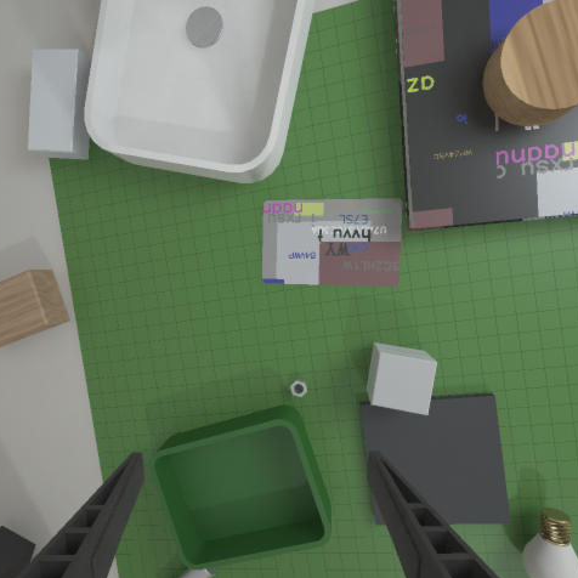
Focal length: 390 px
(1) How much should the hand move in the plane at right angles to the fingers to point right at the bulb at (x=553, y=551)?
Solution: Right by 16.3 cm, down by 9.8 cm.
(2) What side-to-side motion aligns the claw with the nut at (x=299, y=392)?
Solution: Right by 2.9 cm.
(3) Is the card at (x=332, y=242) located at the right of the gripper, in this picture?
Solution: Yes.
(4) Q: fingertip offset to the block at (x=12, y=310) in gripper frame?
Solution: Left by 16.7 cm, up by 1.7 cm, forward by 14.2 cm.
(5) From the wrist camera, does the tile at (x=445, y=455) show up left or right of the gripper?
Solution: Right.
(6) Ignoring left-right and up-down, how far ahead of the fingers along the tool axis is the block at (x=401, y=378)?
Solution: About 8.2 cm.
